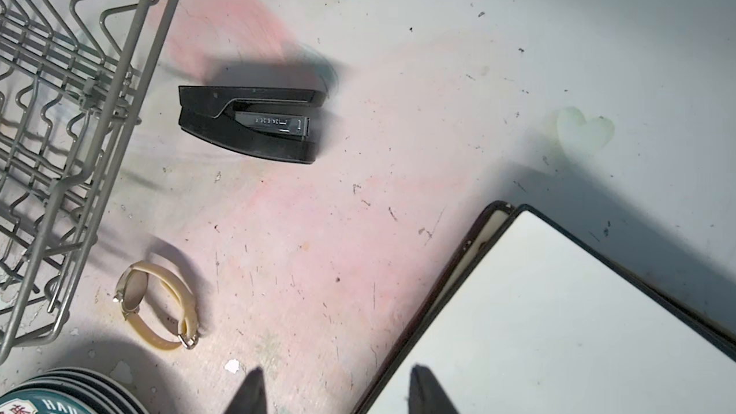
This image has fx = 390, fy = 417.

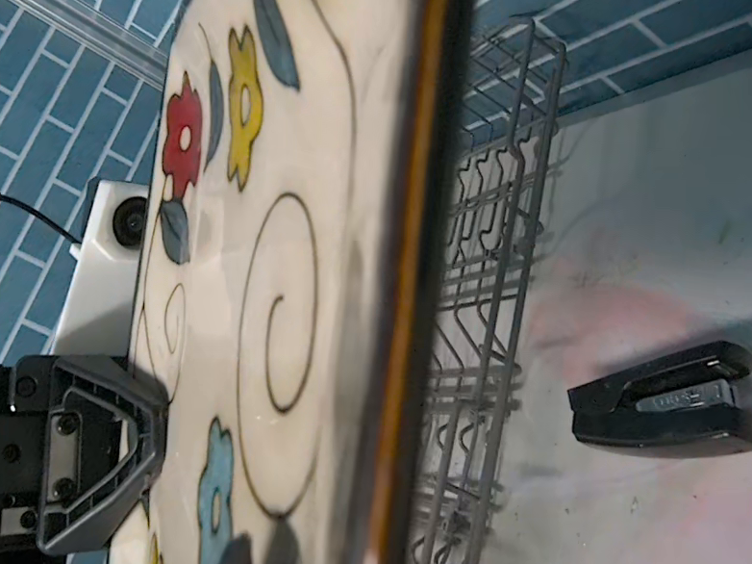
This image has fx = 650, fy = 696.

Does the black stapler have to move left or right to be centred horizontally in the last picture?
Left
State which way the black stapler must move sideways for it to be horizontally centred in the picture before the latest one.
Right
